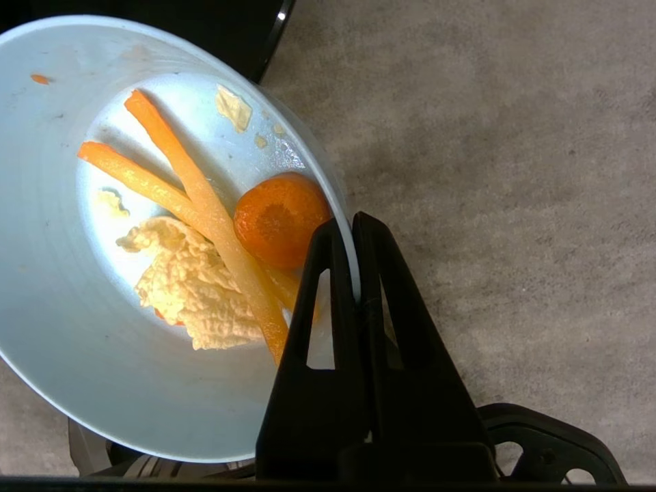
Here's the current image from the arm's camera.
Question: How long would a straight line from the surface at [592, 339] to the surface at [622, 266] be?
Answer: 0.126 meters

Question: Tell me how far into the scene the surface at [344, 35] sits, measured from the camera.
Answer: 0.657 meters

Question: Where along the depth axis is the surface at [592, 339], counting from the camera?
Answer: 0.710 meters

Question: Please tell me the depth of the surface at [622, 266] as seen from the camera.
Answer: 0.679 meters

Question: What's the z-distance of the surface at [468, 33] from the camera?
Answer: 0.634 meters

